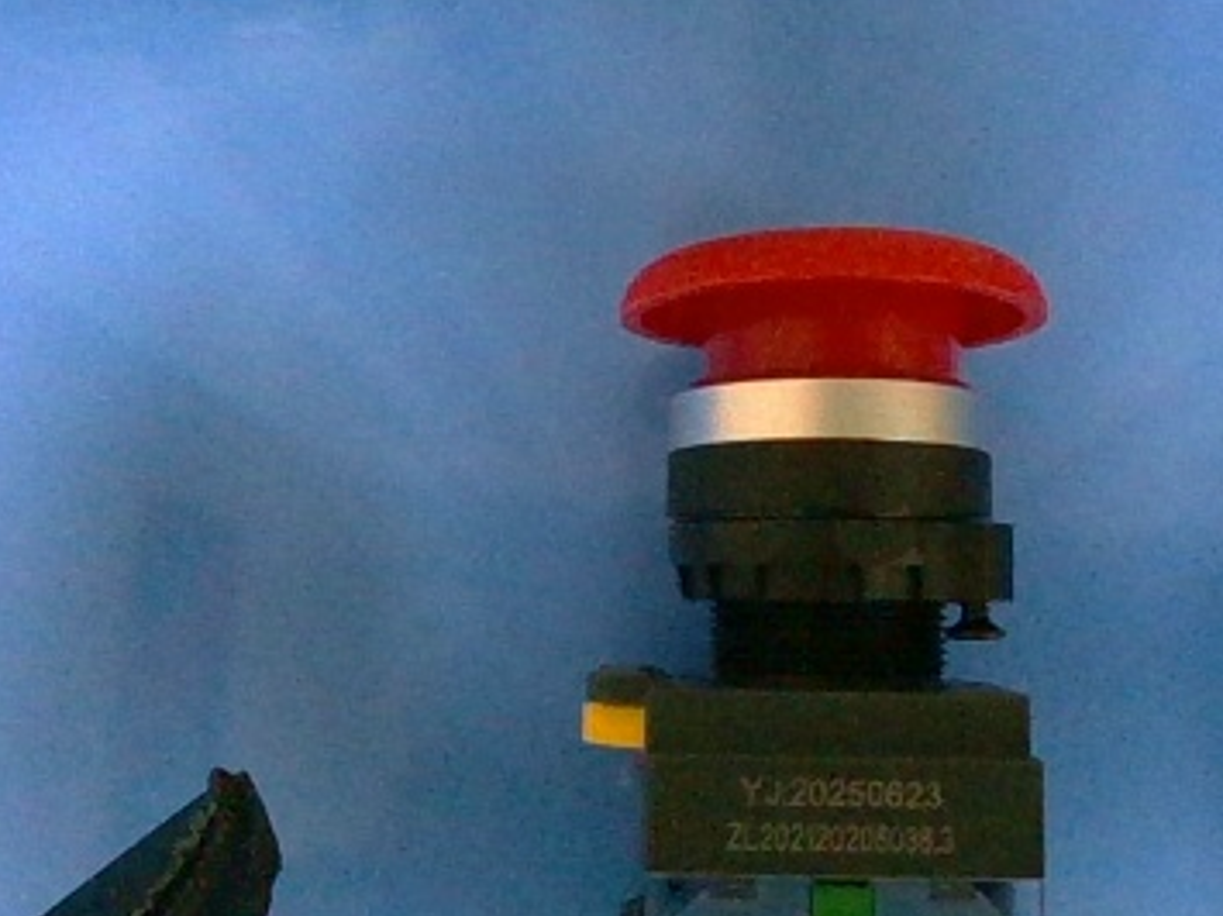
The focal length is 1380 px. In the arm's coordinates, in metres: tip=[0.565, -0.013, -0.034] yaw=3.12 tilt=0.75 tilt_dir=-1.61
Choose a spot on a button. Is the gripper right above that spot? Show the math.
Button: at (838, 700)
Where the gripper would land: (794, 799)
Error right in the image ≈ 0.004 m
Error up in the image ≈ 0.008 m
Image right, in the arm's axes = (cos(yaw), sin(yaw)) = (cos(3.12), sin(3.12)) = (-1.000, 0.022)
Image up, in the arm's axes = (-sin(yaw), cos(yaw)) = (-0.022, -1.000)
Move = error right * image right + error up * image up = 0.004 * (-1.000, 0.022) + 0.008 * (-0.022, -1.000) = (-0.004, -0.008) m
Goal = tip + move = (0.565, -0.013) + (-0.004, -0.008) = (0.561, -0.021) m
Distance to move = sqrt((-0.004)^2 + (-0.008)^2) = 0.009 m
Lined up (within 0.02 m)? 0.009 < 0.02, so yes
